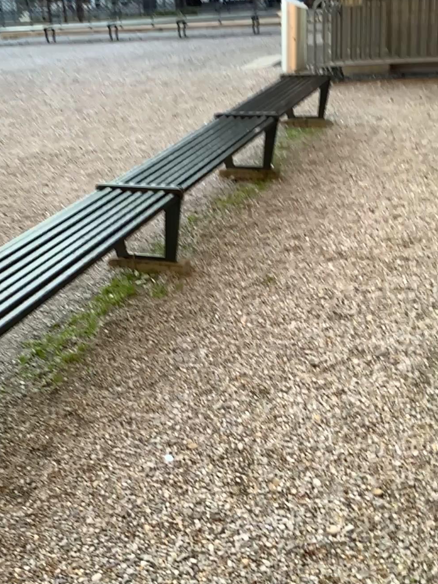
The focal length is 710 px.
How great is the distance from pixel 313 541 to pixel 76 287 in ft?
7.25

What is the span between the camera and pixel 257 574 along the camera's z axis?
2.00m

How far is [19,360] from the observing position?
3150 mm

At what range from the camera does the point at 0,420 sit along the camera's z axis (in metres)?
2.75

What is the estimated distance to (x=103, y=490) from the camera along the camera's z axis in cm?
235

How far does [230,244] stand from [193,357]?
1.39 metres

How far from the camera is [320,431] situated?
259 cm

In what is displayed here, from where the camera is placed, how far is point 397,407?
2.70 meters

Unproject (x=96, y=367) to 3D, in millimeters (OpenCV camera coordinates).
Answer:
(-540, 333, 3095)

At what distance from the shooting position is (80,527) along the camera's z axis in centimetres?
219

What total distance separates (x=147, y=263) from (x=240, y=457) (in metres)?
1.91

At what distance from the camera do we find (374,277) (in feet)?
12.4

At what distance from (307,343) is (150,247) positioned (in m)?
1.62

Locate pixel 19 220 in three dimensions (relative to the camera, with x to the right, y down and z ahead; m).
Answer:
(-1.37, -0.49, 4.80)

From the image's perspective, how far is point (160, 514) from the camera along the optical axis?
2.23m

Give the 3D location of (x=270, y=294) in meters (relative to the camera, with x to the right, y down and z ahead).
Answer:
(0.27, 0.01, 3.67)
